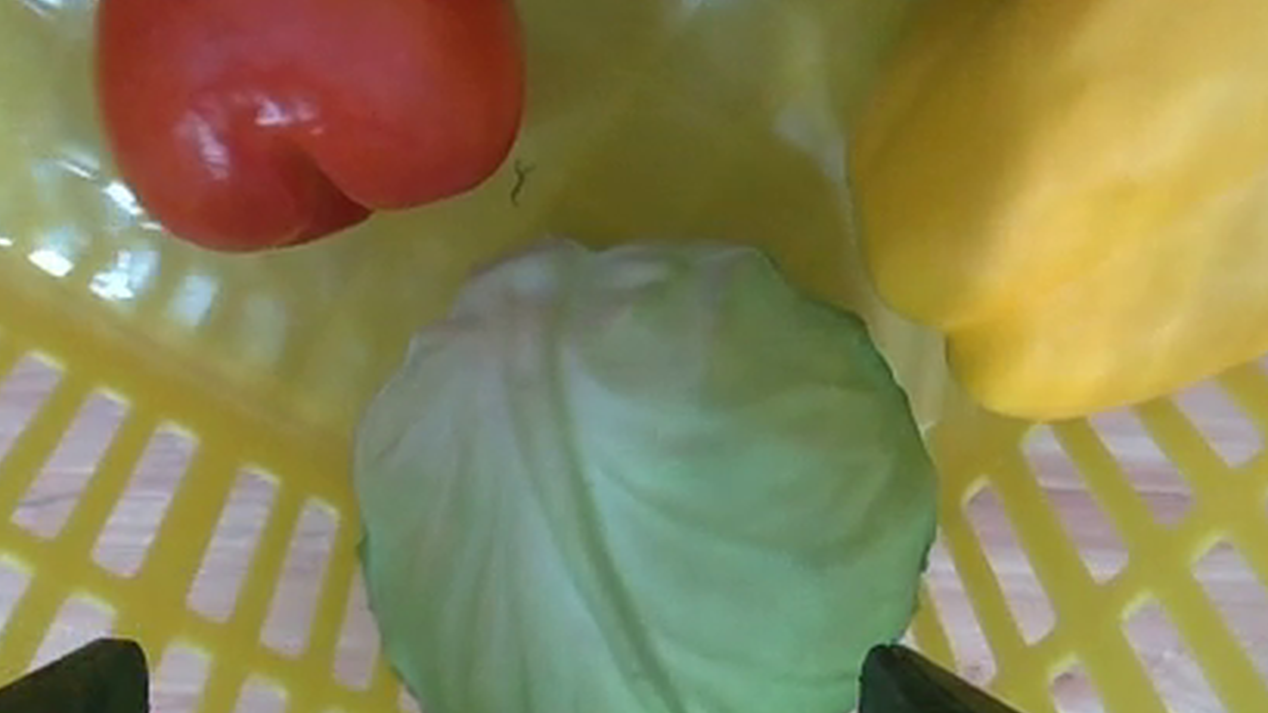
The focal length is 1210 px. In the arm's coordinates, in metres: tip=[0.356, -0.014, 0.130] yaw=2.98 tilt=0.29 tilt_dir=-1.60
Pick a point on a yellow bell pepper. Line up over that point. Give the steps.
Yellow bell pepper: pixel (1188, 119)
Spot straight below the gripper: (514, 523)
Error right in the image ≈ 0.085 m
Error up in the image ≈ 0.058 m
Image right, in the arm's axes = (cos(yaw), sin(yaw)) = (cos(2.98), sin(2.98)) = (-0.987, 0.161)
Image up, in the arm's axes = (-sin(yaw), cos(yaw)) = (-0.161, -0.987)
Move = error right × image right + error up × image up = 0.085 × (-0.987, 0.161) + 0.058 × (-0.161, -0.987) = (-0.093, -0.044) m
New position = tip + move = (0.356, -0.014) + (-0.093, -0.044) = (0.263, -0.058) m
Length of the move = √((-0.093)² + (-0.044)²) = 0.103 m
Lined up before moving (within 0.02 m)? 0.103 ≥ 0.02, so no
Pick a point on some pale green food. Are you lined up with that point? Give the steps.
Pale green food: pixel (643, 475)
Spot straight below the gripper: (514, 523)
Error right in the image ≈ 0.019 m
Error up in the image ≈ 0.008 m
Image right, in the arm's axes = (cos(yaw), sin(yaw)) = (cos(2.98), sin(2.98)) = (-0.987, 0.161)
Image up, in the arm's axes = (-sin(yaw), cos(yaw)) = (-0.161, -0.987)
Move = error right × image right + error up × image up = 0.019 × (-0.987, 0.161) + 0.008 × (-0.161, -0.987) = (-0.020, -0.005) m
New position = tip + move = (0.356, -0.014) + (-0.020, -0.005) = (0.336, -0.019) m
Length of the move = √((-0.020)² + (-0.005)²) = 0.021 m
Lined up (within 0.02 m)? 0.021 ≥ 0.02, so no
